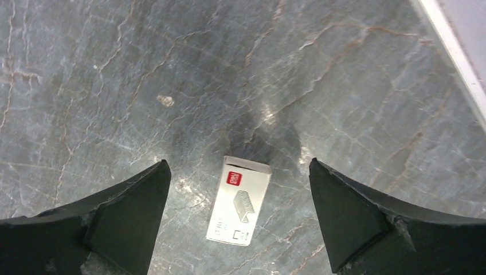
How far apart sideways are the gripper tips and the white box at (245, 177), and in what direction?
Centering the tool tip on the white box calls for a sideways translation of 4 mm right.
